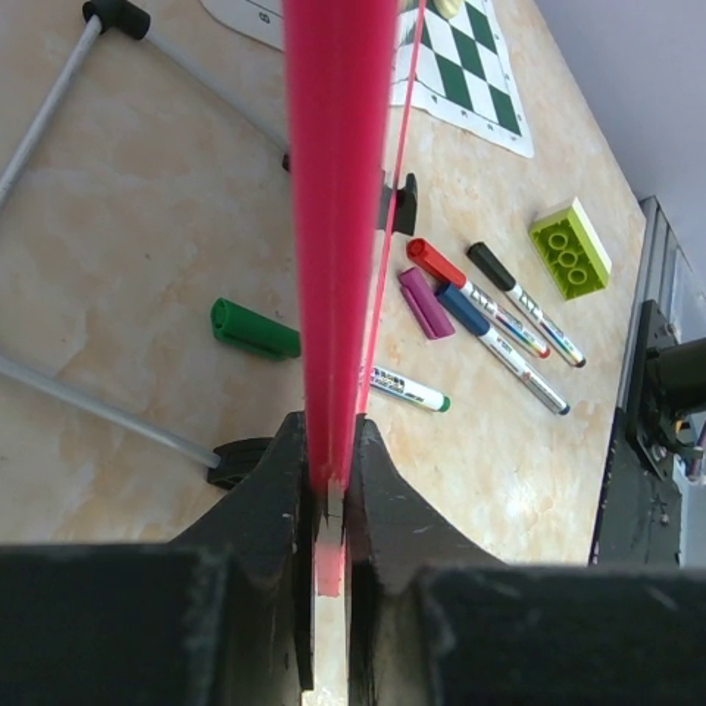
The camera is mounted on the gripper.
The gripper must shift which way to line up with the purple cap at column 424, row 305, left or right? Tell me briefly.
The answer is right.
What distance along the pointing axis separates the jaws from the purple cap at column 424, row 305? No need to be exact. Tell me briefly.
Roughly 16cm ahead of the tips.
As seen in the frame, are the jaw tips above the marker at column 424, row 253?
No.
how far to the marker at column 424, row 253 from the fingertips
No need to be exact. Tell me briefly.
Close to 22cm.
